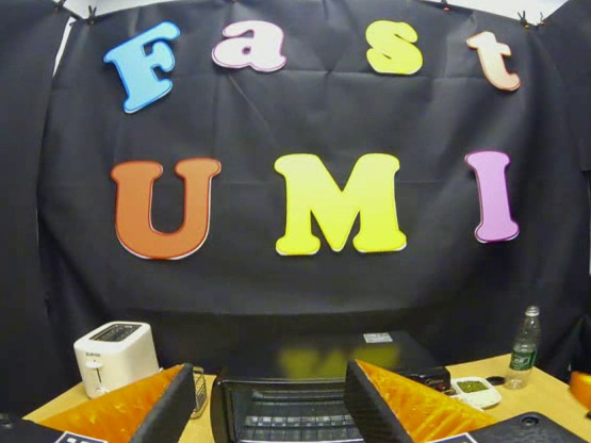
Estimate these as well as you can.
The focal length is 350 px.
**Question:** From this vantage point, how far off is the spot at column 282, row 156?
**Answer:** Around 86.3 cm

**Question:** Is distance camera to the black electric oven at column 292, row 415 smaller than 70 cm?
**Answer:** Yes

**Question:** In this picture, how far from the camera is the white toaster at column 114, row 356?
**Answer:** Around 50.0 cm

